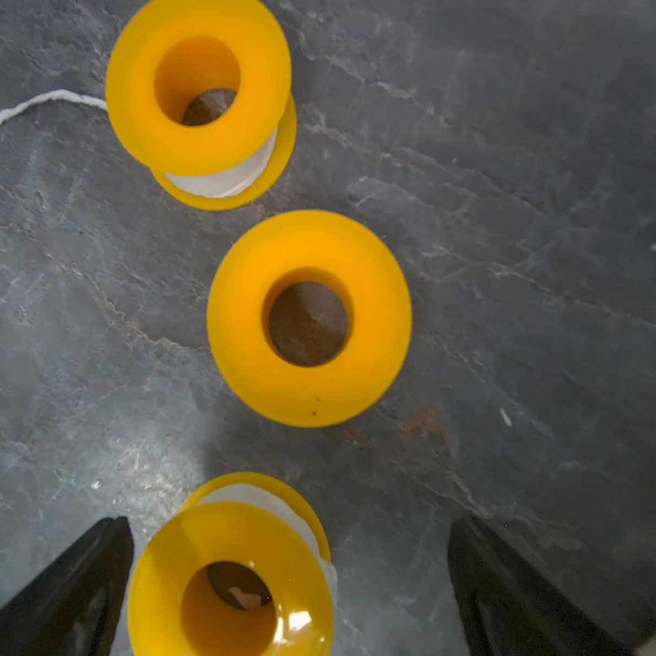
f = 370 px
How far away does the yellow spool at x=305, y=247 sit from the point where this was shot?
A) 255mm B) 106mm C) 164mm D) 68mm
B
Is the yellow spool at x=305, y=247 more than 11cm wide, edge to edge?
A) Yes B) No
B
